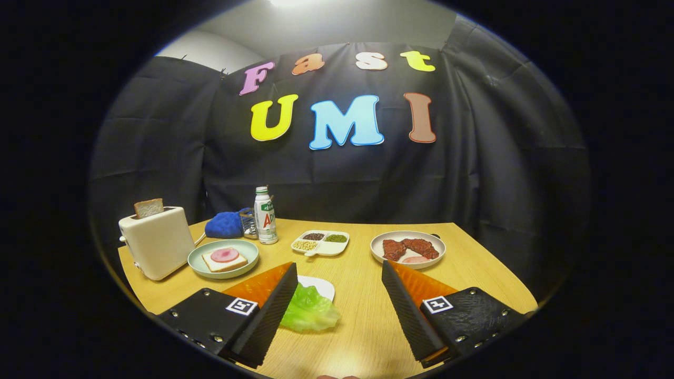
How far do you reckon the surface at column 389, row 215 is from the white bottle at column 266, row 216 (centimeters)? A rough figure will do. 55
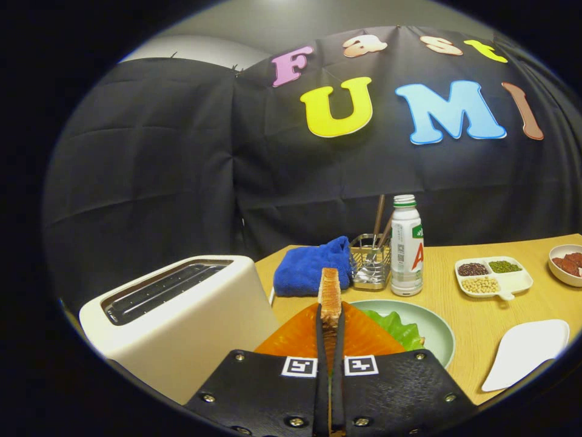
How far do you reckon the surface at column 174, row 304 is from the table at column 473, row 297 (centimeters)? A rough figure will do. 41
